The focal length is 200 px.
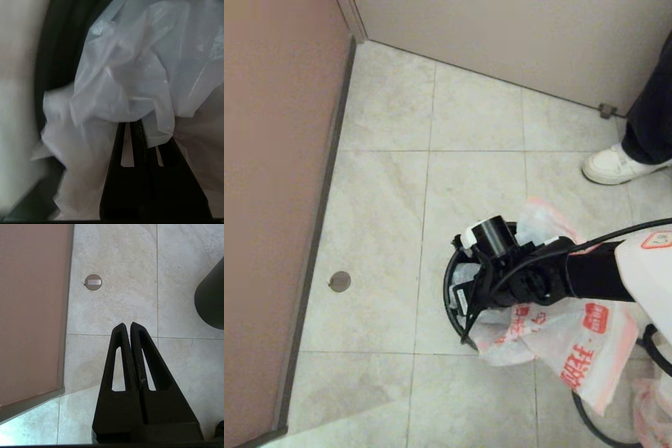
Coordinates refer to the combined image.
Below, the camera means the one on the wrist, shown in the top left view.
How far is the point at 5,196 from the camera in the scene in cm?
87.8

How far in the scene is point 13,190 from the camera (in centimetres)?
82.3

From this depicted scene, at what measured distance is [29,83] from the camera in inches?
19.60

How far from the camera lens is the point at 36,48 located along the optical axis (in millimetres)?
435

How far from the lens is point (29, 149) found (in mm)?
641

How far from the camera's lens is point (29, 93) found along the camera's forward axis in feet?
1.689

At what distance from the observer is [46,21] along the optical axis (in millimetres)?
382

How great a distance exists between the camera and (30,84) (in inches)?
19.59
